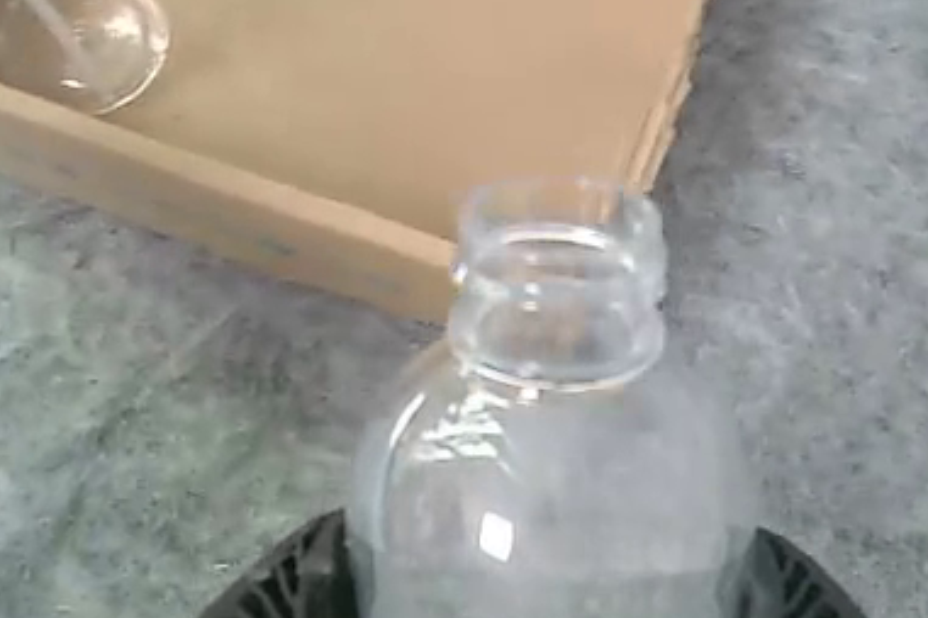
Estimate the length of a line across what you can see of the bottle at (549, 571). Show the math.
Real size ≈ 4.5 cm
Edges: (356, 571), (736, 571)
Apparent size = 736 - 356 = 380 px
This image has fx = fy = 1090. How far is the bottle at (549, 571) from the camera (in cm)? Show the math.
Depth = focal length × real size / apparent size = 1090 × 4.5 / 380 = 12.9 cm
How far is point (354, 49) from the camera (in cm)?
28.0
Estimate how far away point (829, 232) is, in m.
0.27
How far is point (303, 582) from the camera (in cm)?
12.1
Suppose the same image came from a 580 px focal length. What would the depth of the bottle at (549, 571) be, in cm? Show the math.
Depth = focal length × real size / apparent size = 580 × 4.5 / 380 = 6.9 cm
